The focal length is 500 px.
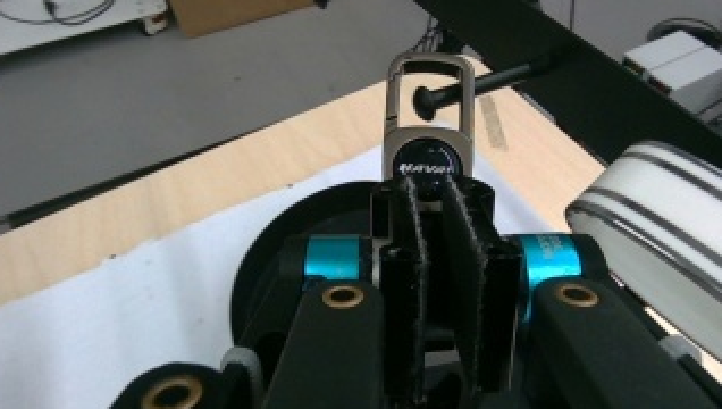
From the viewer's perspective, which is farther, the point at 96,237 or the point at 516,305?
the point at 96,237

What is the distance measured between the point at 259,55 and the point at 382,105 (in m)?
1.261

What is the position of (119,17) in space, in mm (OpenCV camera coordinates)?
(-794, -617, 1633)

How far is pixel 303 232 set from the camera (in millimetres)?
323

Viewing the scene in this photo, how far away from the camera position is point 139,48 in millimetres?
1654

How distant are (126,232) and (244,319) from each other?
14.7 cm

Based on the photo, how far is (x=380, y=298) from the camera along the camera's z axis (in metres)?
0.071

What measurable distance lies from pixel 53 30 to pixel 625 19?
1.862 m

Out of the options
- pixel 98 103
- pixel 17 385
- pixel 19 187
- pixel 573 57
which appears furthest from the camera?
pixel 98 103

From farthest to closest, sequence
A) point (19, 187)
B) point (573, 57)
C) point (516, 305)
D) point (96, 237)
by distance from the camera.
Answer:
point (19, 187), point (96, 237), point (573, 57), point (516, 305)

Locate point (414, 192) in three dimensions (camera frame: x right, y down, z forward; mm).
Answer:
(12, -3, 110)

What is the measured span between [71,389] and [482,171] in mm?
295

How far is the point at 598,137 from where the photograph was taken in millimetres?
127

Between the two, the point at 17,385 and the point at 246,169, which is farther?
the point at 246,169

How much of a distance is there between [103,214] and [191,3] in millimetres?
1409

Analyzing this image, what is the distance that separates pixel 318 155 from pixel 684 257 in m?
0.347

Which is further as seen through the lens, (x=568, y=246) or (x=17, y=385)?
(x=17, y=385)

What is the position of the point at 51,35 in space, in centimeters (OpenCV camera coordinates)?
(-99.0, -54.2, 159.4)

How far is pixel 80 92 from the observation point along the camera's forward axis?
1.533m

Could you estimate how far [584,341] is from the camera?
2.38 inches

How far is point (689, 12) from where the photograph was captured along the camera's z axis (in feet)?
5.140

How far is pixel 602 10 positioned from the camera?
1.616 meters

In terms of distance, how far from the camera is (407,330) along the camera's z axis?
8.1 centimetres
